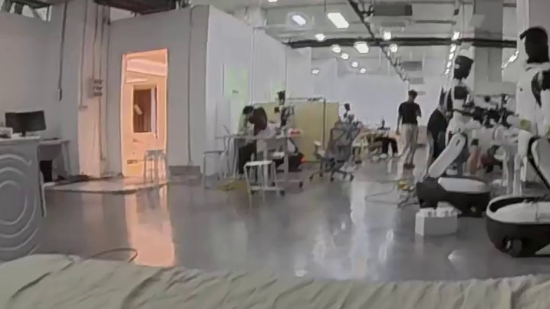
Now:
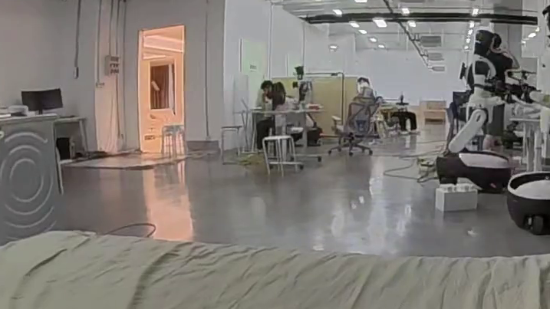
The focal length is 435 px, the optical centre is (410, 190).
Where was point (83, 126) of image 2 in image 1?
[65, 149]
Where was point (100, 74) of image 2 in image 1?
[84, 97]
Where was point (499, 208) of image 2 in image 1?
[479, 232]
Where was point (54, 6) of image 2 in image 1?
[38, 27]
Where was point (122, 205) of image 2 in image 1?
[104, 230]
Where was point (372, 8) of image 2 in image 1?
[354, 32]
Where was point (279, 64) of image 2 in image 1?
[261, 89]
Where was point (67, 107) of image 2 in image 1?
[51, 130]
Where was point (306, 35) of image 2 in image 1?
[288, 60]
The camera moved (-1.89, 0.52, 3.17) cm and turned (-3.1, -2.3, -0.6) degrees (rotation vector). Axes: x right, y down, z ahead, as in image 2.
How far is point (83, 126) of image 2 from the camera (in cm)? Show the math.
Match in image 1: (65, 149)
Lens distortion: too large to triangulate
Depth by eye ~ 601.8 cm
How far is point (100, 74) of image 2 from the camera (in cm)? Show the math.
Match in image 1: (84, 97)
Lens distortion: too large to triangulate
Depth by eye ~ 607.2 cm
